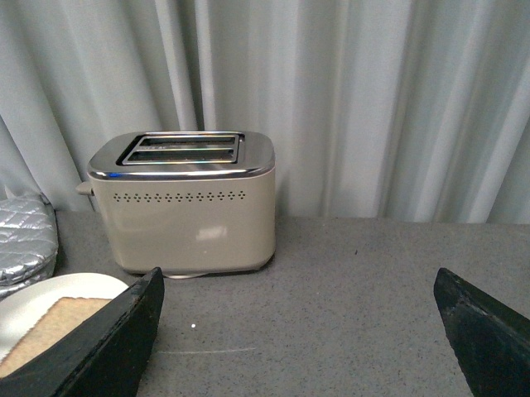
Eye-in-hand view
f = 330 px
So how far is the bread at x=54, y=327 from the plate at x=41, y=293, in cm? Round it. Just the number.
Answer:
14
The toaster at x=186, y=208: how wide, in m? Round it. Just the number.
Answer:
0.23
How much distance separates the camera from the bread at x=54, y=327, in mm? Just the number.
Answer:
328
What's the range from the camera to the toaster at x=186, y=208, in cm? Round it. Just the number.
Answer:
43
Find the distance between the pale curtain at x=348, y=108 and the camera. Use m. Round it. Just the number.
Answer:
0.58
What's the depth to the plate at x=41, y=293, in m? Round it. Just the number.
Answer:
0.44
